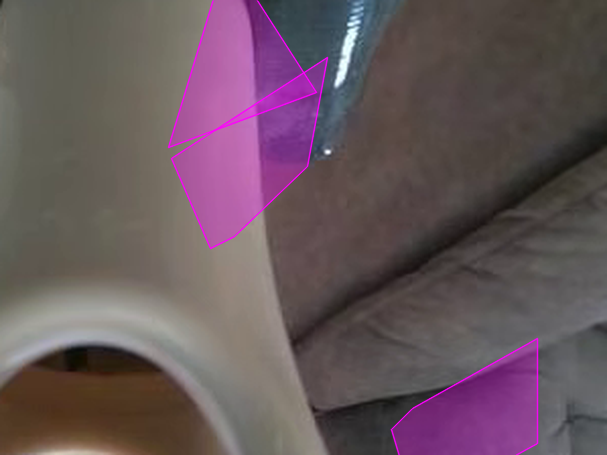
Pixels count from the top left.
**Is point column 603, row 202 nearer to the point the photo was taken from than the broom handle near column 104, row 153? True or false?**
false

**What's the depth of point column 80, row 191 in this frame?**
about 7.0 centimeters

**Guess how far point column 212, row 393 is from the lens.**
about 6.9 centimeters

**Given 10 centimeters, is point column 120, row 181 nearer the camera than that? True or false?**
true

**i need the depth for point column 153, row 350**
about 6.8 centimeters

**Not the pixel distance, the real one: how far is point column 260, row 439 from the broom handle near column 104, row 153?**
about 2.8 centimeters

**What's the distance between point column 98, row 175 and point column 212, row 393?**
about 2.1 centimeters

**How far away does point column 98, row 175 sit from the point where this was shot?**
about 7.1 centimeters

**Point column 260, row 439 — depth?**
about 6.8 centimeters

